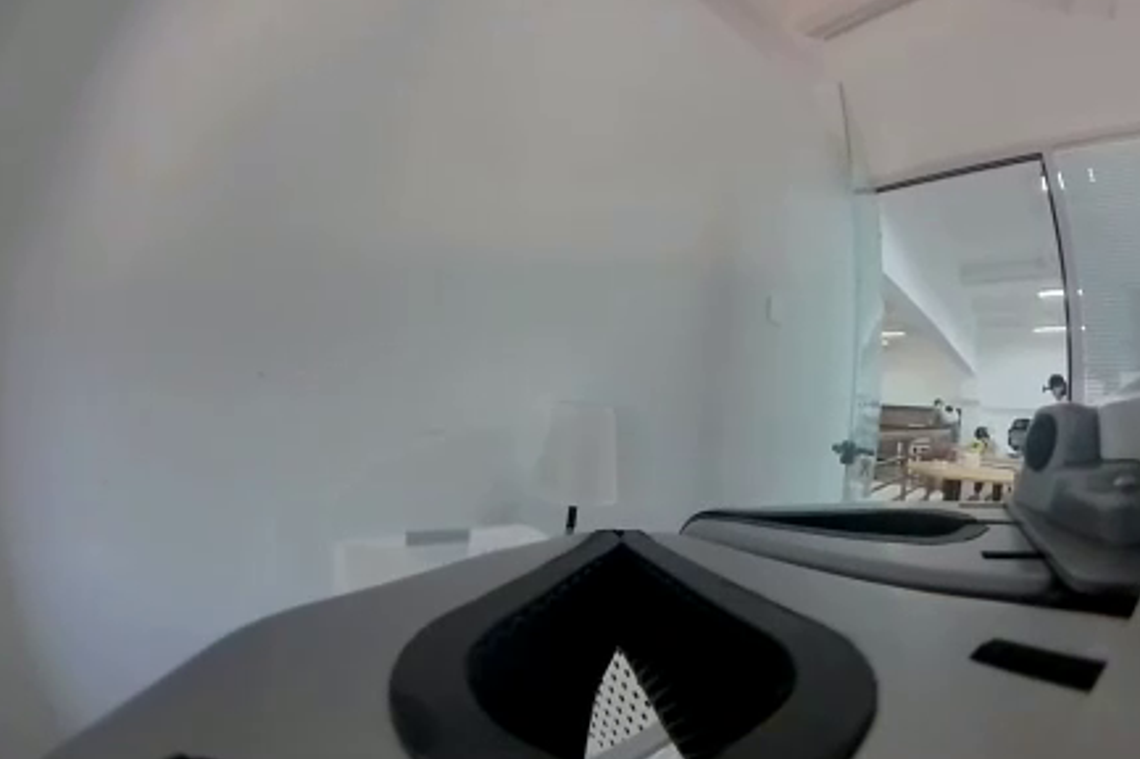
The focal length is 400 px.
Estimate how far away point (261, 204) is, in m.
0.495
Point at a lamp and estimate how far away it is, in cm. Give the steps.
Pixel: (575, 470)
Edge pixels: (576, 404), (576, 507)
Size in pixels = 507 − 404 = 103 px
Physical size ≈ 17.8 cm
Distance = focal length × physical size ÷ size in pixels = 400 × 17.8 ÷ 103 = 69.1 cm
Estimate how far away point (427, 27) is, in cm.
64.6
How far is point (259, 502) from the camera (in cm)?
47.3
